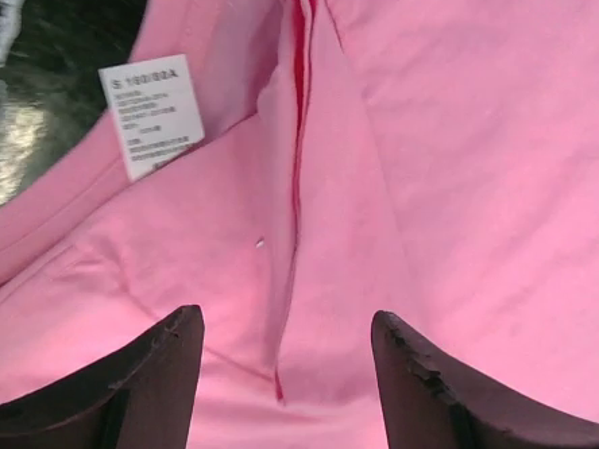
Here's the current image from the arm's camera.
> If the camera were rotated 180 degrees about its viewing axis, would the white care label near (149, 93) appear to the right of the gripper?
yes
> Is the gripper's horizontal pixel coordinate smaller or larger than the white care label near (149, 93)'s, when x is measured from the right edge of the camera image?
smaller
